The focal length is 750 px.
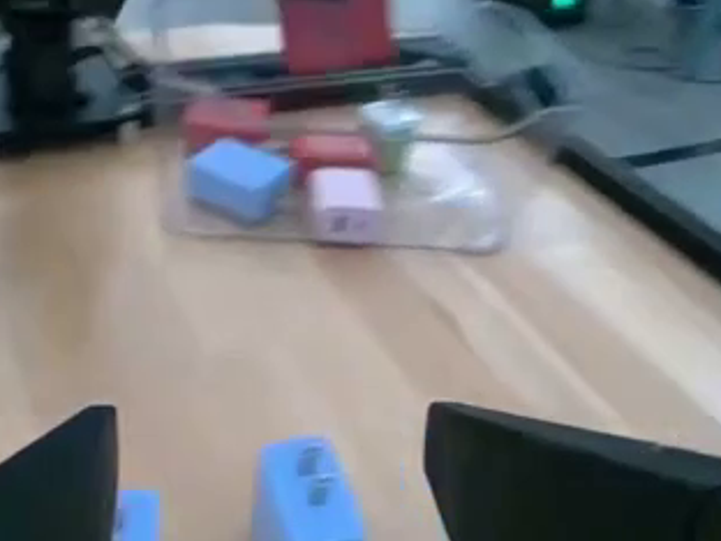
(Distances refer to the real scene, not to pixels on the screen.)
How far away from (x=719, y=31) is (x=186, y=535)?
361.1 centimetres

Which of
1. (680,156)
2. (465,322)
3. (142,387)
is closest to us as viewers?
(142,387)

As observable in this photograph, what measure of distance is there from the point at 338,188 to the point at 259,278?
0.267ft

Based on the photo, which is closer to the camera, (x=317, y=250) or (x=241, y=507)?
(x=241, y=507)

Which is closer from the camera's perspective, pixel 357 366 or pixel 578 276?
pixel 357 366

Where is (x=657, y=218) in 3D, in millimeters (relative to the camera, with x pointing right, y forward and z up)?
(199, 564, 34)

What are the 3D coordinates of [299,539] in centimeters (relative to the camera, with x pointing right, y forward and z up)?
(-2.1, 25.2, -9.2)

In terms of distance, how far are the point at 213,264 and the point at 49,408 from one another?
0.472ft

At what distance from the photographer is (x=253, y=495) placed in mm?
325

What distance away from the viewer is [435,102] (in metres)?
0.684

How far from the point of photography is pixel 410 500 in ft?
1.121

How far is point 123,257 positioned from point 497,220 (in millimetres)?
258

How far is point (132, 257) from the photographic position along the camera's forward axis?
441mm

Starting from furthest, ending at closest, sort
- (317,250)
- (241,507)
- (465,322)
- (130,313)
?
(317,250) > (465,322) > (130,313) > (241,507)

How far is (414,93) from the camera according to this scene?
68.7 centimetres

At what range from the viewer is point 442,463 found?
0.104m

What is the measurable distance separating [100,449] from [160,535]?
235 millimetres

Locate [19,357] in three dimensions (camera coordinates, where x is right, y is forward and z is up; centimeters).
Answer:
(-17.4, 35.9, -4.4)

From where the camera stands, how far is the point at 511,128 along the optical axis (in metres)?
0.654

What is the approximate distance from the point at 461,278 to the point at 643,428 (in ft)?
0.438

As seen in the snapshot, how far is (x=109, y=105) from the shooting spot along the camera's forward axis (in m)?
0.542

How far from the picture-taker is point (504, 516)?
8.7 cm

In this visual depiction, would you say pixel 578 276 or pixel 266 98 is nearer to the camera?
pixel 578 276
